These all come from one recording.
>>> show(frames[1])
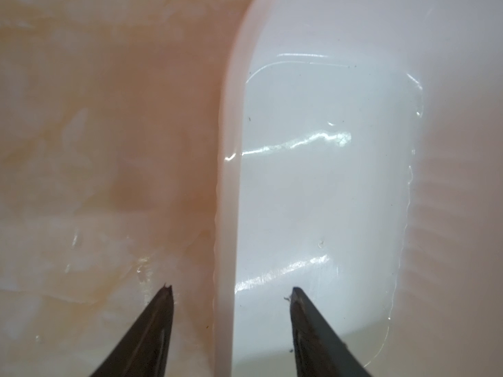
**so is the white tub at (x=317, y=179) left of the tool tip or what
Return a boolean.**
False

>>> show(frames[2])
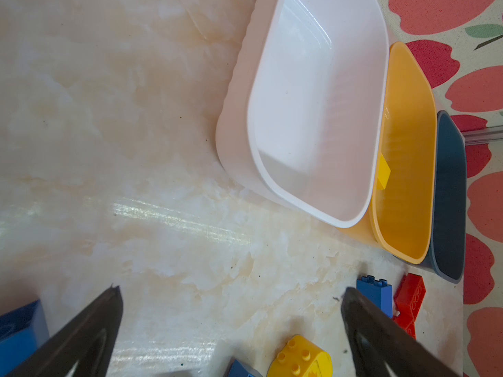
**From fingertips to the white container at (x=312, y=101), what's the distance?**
Approximately 9.8 in.

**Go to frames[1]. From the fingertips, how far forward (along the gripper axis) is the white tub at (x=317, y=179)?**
Approximately 2.4 in.

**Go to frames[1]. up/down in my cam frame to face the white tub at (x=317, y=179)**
Up.

